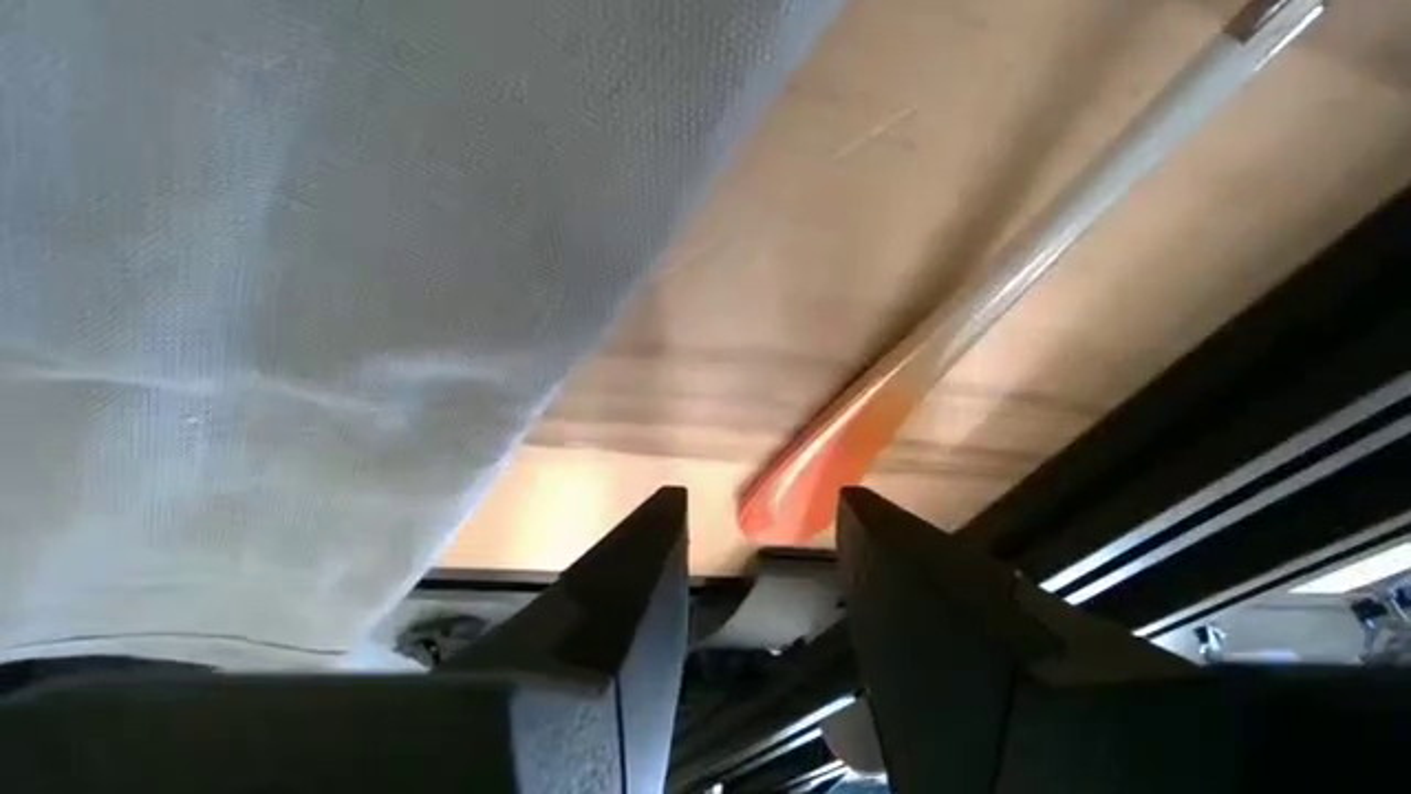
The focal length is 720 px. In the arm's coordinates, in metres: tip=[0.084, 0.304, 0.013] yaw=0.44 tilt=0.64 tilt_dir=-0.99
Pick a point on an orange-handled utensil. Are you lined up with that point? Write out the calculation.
Orange-handled utensil: at (882, 420)
Where the gripper would land if it went straight down: (753, 415)
Offset right in the image: about 0.022 m
Offset up in the image: about -0.001 m
Image right, in the arm's axes = (cos(yaw), sin(yaw)) = (cos(0.44), sin(0.44)) = (0.905, 0.426)
Image up, in the arm's axes = (-sin(yaw), cos(yaw)) = (-0.426, 0.905)
Move = offset right * image right + offset up * image up = 0.022 * (0.905, 0.426) + (-0.001) * (-0.426, 0.905) = (0.020, 0.008) m
Goal = tip + move = (0.084, 0.304) + (0.020, 0.008) = (0.104, 0.312) m
Length of the move = sqrt(0.020^2 + 0.008^2) = 0.022 m
Lined up (within 0.02 m)? 0.022 >= 0.02, so no
